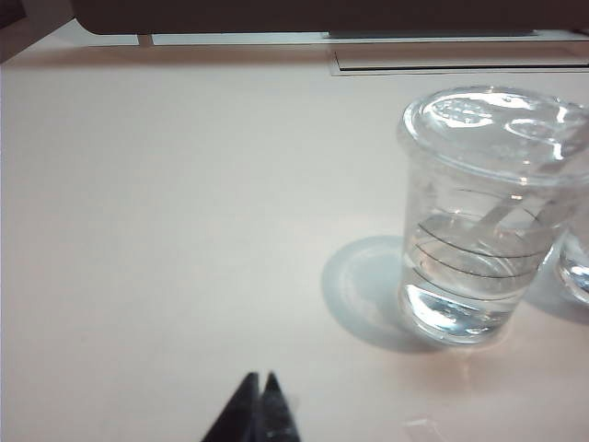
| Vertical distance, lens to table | 21 centimetres. |
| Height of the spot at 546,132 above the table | 13 centimetres. |
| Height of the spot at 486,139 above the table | 12 centimetres. |
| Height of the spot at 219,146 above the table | 0 centimetres. |
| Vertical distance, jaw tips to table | 12 centimetres. |
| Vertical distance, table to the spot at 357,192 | 0 centimetres. |
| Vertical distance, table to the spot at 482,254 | 8 centimetres. |
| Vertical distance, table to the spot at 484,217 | 10 centimetres. |
